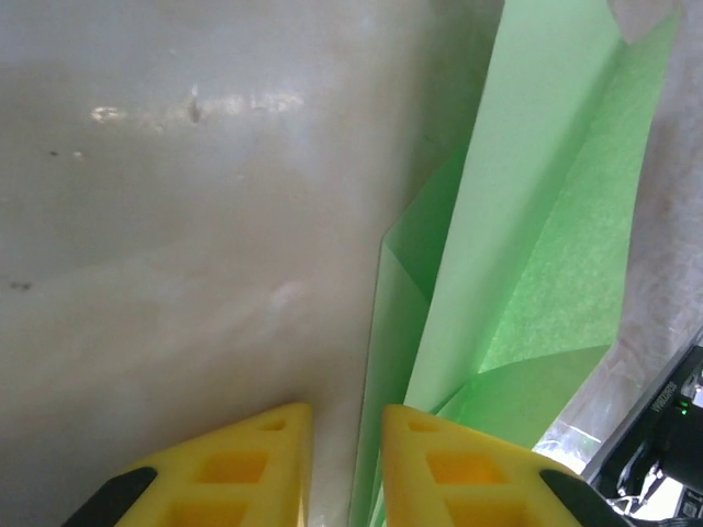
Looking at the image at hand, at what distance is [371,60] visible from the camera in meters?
0.082

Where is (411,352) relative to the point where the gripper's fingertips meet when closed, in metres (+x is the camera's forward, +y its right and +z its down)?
(0.021, 0.017, -0.012)

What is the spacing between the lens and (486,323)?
139mm

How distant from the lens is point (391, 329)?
0.107 metres

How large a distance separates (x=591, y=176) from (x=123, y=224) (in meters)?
0.156

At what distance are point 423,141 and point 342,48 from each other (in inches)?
1.13

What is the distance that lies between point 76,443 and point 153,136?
0.157 ft

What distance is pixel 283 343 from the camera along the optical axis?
0.086 metres

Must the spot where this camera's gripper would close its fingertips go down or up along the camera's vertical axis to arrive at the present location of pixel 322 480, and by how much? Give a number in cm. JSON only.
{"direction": "down", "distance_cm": 1.8}

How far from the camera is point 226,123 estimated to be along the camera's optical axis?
68 mm

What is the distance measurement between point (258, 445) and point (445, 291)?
0.066 metres

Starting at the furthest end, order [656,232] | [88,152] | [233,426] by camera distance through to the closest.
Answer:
1. [656,232]
2. [233,426]
3. [88,152]

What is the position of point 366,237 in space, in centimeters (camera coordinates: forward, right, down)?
(9.3, 0.5, -0.6)

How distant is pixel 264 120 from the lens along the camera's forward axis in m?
0.071

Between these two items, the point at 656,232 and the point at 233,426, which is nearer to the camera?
the point at 233,426

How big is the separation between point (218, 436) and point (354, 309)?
0.038m

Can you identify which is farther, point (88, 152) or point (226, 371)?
point (226, 371)

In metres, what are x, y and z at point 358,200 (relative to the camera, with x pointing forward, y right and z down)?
(0.089, 0.003, -0.014)

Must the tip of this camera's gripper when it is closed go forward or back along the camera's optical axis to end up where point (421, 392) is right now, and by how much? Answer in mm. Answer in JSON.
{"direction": "forward", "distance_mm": 28}

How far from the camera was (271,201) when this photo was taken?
76 mm

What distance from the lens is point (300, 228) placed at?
8.2 cm

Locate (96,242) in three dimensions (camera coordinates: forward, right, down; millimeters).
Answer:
(60, -35, -4)

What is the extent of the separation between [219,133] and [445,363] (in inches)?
3.61

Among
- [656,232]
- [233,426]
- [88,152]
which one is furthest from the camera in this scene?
[656,232]

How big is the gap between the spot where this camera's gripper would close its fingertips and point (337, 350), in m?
0.016

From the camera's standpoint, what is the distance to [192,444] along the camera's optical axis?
0.072 metres
